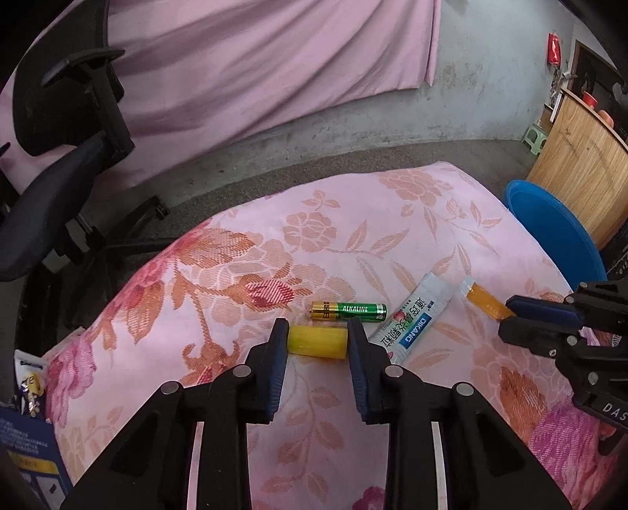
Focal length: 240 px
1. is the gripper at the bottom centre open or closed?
Partly open
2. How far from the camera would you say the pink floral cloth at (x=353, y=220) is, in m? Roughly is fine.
0.16 metres
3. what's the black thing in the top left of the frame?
It's a black office chair with an armrest.
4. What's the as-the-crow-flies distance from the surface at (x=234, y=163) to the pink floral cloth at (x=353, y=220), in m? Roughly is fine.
0.90 metres
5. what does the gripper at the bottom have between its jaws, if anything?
There's a small yellow block between its jaws.
